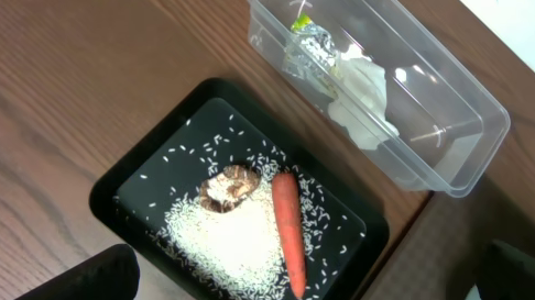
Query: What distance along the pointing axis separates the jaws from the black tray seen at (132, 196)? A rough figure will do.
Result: 9 in
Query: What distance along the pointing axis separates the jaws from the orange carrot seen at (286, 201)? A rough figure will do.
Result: 10 in
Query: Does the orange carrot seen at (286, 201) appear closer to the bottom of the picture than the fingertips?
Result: no
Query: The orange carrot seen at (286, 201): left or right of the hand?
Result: left
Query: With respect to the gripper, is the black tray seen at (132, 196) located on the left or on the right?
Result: left
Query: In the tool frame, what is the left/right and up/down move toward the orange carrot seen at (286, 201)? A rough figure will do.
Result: left by 1 in / down by 6 in
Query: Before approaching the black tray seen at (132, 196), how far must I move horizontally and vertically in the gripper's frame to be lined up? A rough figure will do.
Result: left by 7 in / down by 6 in
